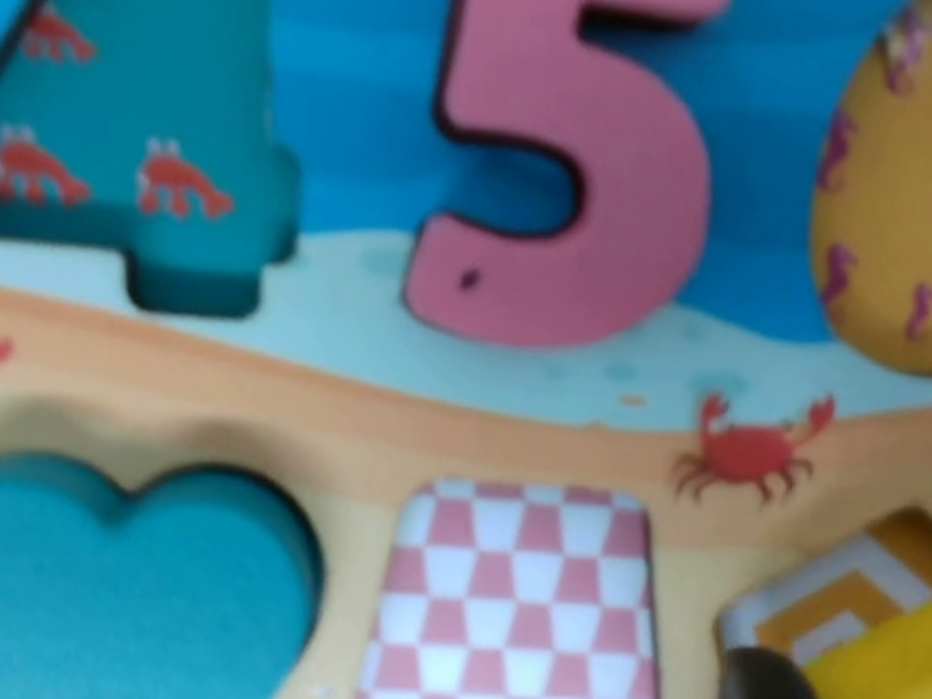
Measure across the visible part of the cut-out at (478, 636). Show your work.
Real span ~ 3.0 cm
Opposite edges: (373, 633), (652, 642)
Apparent span = sqrt((652 - 373)**2 + (642 - 633)**2) = 279 px
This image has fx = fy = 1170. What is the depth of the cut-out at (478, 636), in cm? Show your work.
Depth = focal length * real span / apparent span = 1170 * 3.0 / 279 = 12.6 cm
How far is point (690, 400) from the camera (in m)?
0.118
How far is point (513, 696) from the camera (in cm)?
12.9
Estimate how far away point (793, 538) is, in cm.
12.3
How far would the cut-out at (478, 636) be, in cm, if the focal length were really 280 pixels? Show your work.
Depth = focal length * real span / apparent span = 280 * 3.0 / 279 = 3.0 cm
